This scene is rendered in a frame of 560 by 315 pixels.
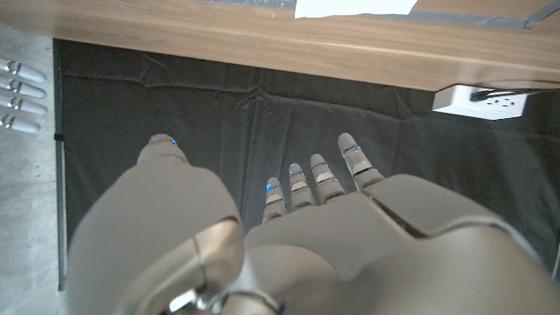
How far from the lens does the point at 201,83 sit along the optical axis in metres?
0.595

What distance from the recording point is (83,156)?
652mm

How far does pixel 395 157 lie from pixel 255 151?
39.4 centimetres

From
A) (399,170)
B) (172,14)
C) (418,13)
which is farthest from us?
(399,170)

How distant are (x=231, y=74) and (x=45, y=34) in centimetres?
46.2

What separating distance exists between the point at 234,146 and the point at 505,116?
2.273 feet

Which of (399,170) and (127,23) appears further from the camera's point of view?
(399,170)

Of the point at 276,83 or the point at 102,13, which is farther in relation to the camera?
the point at 276,83

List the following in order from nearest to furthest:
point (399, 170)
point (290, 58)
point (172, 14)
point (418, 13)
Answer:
point (418, 13), point (172, 14), point (290, 58), point (399, 170)

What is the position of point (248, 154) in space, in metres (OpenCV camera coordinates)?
(-0.081, -0.023, 0.585)

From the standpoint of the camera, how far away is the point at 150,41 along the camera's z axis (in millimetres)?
432

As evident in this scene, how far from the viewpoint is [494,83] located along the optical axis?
0.366 meters

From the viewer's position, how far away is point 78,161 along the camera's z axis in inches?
25.77

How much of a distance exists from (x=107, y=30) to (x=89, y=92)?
1.107 ft

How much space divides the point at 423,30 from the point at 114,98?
31.94 inches

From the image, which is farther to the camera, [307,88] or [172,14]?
[307,88]

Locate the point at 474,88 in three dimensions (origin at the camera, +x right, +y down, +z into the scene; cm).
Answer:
(40.4, -13.8, 39.5)

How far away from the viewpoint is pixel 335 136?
21.69 inches

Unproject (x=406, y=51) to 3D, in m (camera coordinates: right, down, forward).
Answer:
(0.211, -0.165, 0.314)

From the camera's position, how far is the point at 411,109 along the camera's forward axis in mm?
526

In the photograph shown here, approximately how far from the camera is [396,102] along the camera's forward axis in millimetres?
531

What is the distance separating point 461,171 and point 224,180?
654 mm

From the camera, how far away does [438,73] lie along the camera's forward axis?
364mm
